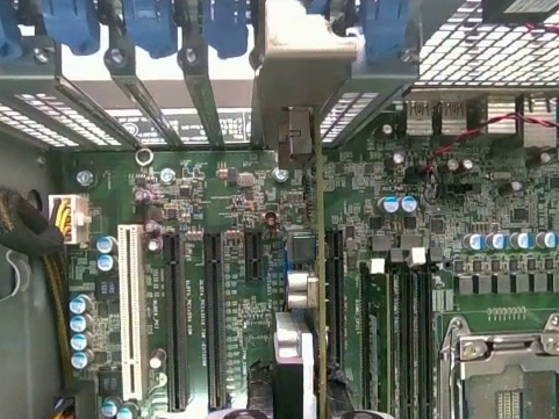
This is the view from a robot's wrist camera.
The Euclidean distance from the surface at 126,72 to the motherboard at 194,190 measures 11 cm.
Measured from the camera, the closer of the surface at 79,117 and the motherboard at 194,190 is the surface at 79,117.
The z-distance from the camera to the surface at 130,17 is 12 cm.
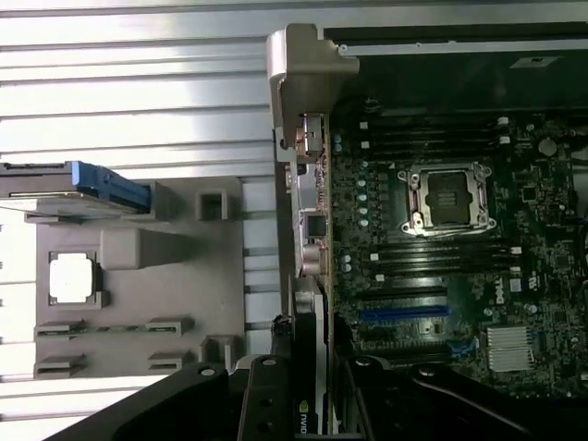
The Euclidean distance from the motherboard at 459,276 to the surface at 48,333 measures 42 cm.
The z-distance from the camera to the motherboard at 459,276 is 38 cm.
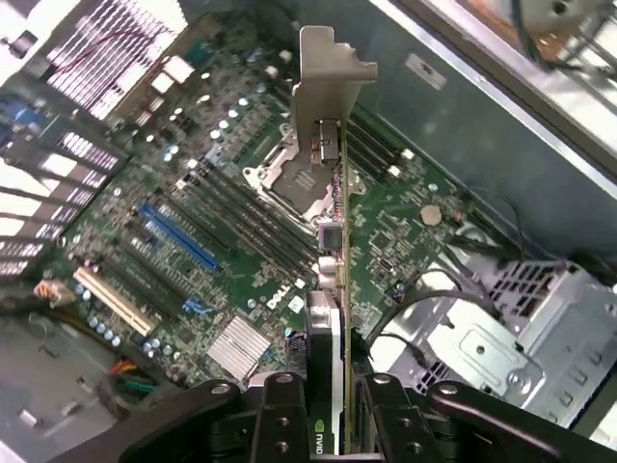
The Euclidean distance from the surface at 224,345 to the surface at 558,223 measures 30 cm.
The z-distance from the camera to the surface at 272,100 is 37 cm.
